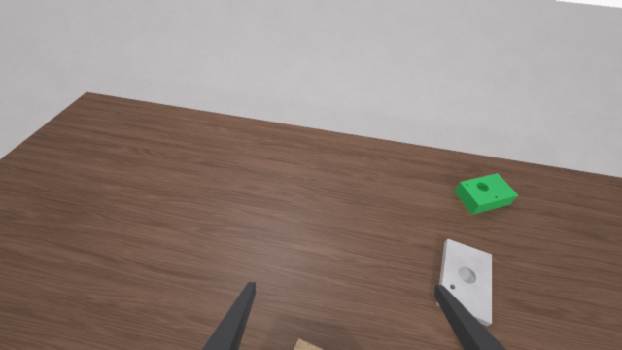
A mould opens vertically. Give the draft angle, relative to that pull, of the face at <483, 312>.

90 degrees

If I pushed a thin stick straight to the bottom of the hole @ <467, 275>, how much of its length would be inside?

0.7 centimeters

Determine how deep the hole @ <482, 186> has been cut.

1.2 centimeters

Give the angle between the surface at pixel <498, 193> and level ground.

1 degree

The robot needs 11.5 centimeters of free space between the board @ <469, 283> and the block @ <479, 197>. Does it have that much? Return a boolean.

False

